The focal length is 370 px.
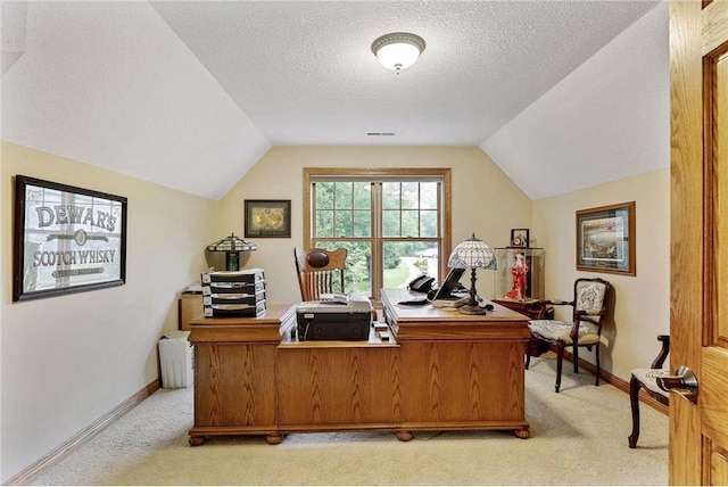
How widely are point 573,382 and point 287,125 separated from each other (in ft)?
12.3

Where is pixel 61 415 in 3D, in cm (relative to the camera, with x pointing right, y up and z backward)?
(-180, -103, -222)

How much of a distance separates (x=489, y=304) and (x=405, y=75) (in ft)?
5.95

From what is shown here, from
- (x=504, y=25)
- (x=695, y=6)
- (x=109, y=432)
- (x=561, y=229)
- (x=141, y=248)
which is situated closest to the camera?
(x=695, y=6)

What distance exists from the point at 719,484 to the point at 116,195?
132 inches

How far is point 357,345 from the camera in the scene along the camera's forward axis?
2.38 meters

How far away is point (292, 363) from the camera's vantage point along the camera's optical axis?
2.35 meters

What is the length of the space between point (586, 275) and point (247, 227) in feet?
12.8

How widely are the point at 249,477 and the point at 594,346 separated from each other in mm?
3253

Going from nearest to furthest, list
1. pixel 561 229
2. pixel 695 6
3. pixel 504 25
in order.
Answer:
1. pixel 695 6
2. pixel 504 25
3. pixel 561 229

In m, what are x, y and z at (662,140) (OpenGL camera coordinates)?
(2.14, 0.74, -2.66)

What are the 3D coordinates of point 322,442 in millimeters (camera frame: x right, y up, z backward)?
(-265, -1269, -2379)

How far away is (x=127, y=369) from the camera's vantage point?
291 cm

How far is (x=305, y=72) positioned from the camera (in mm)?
2686

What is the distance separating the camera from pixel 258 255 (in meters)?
4.75

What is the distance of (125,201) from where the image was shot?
2.83 metres

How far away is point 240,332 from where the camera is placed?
2328 mm

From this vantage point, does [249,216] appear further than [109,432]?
Yes

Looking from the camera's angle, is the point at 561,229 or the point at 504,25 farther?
the point at 561,229

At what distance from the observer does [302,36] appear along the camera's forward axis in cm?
223

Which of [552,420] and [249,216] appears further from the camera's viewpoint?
[249,216]

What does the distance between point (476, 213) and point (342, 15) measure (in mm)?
3331

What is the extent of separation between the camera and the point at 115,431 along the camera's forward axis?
255 cm
